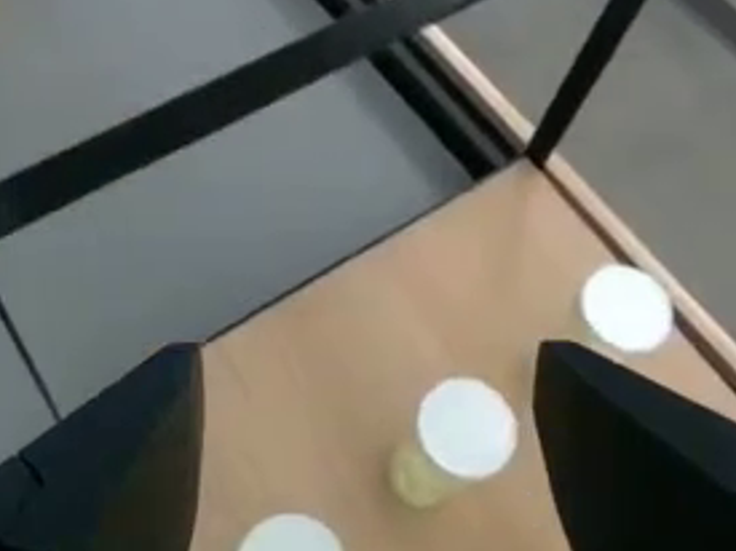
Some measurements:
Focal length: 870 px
Distance from camera to the spot at 266,196: does it exceed 20 centimeters?

Yep

What distance separates the spot at 507,362 from the camera, in cm?

Approximately 30 centimeters

For my depth test, please say which of the spot at 547,362 and the spot at 153,226 is the farther object.

The spot at 153,226

Who's farther from the camera here, the spot at 290,78 or the spot at 541,12?

The spot at 541,12

